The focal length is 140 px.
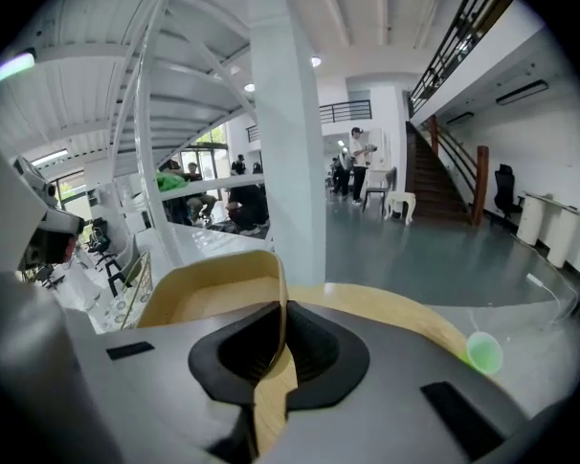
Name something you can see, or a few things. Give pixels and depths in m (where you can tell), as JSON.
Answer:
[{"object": "container", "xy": [214, 290]}, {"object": "table", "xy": [385, 309], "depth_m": 0.290}]

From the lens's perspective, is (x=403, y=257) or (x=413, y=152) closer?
(x=403, y=257)

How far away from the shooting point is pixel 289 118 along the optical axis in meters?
0.47

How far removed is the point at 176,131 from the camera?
2.341 feet

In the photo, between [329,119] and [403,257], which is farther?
[329,119]

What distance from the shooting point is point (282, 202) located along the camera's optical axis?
63.3 cm

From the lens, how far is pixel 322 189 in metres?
0.63

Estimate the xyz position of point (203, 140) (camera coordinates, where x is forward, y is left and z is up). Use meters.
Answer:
(4.132, 3.075, 3.261)

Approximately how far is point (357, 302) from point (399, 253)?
1.25 m

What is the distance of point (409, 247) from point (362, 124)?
198.58 inches

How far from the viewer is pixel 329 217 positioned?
7.796ft

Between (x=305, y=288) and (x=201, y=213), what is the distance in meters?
2.97

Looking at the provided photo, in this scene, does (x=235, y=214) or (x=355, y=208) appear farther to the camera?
(x=355, y=208)

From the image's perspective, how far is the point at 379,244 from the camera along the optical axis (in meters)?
1.41

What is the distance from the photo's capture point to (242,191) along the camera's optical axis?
5.801 ft

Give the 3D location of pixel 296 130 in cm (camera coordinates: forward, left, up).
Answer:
(48.2, -2.4, 38.7)

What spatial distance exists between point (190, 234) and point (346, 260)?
1.42 metres

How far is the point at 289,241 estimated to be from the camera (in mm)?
698
